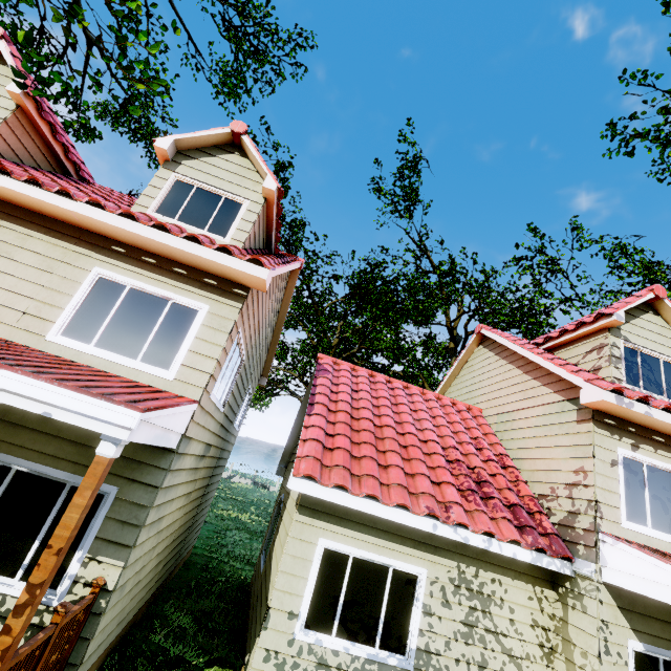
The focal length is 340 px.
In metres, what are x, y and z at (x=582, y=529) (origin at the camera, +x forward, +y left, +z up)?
(6.05, -4.45, -3.51)

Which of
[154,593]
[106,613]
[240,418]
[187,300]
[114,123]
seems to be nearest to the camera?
[106,613]

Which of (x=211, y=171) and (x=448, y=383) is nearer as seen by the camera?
(x=211, y=171)

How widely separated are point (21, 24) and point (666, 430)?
29.6 m

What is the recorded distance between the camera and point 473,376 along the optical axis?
37.7 ft

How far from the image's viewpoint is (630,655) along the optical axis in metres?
5.21

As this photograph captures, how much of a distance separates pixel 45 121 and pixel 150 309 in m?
4.98

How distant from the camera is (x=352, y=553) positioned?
5766 millimetres

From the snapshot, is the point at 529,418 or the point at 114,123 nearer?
the point at 529,418

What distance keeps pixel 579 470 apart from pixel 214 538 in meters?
13.7

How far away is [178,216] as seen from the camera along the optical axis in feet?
21.0

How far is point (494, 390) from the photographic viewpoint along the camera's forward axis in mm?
10047

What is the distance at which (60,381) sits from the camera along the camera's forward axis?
3.37m

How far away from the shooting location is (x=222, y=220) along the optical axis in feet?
21.5

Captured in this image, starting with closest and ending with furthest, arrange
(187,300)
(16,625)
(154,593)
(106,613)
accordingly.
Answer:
(16,625), (106,613), (187,300), (154,593)

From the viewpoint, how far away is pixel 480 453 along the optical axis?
813 centimetres

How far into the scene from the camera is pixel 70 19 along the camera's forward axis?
735 centimetres

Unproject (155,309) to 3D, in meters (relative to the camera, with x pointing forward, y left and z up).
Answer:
(5.70, 3.06, 0.44)

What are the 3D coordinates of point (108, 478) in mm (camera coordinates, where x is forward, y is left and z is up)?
(4699, 3179, -2005)

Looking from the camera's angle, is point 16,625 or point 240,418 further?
point 240,418

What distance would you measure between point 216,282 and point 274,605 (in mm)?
5388

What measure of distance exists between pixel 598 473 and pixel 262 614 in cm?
640

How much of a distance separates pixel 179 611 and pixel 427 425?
684 centimetres
